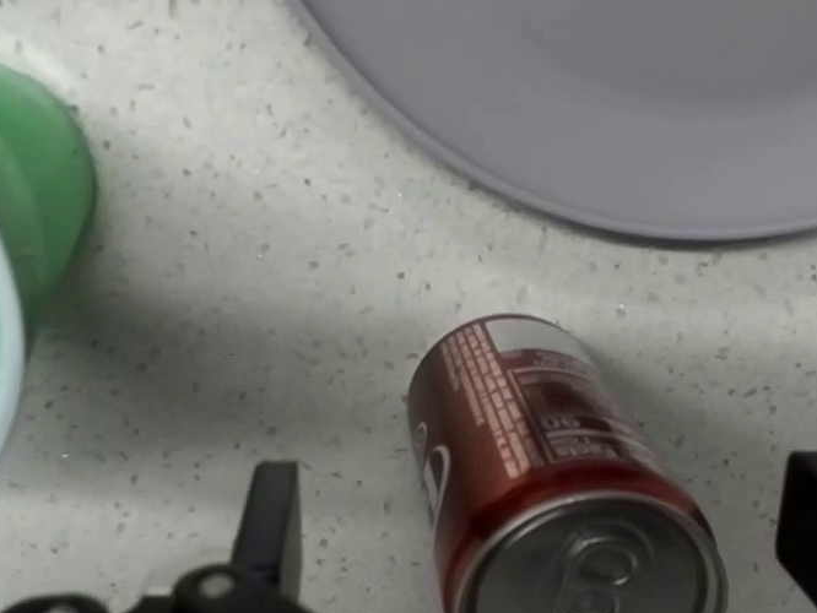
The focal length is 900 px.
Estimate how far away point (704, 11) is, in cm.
23.0
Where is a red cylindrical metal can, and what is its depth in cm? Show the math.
Pixel: (536, 440)
Opposite edges: (432, 527), (672, 480)
Span in the image = sqrt((672 - 432)^2 + (527 - 480)^2) = 245 px
Physical span ≈ 5.1 cm
Distance = focal length * physical span / span in the image = 900 * 5.1 / 245 = 18.7 cm
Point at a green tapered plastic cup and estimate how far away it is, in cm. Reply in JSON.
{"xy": [9, 164], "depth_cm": 15.2}
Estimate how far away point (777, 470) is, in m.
0.29
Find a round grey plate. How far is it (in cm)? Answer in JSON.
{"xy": [682, 108], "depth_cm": 23.8}
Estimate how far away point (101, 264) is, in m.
0.25
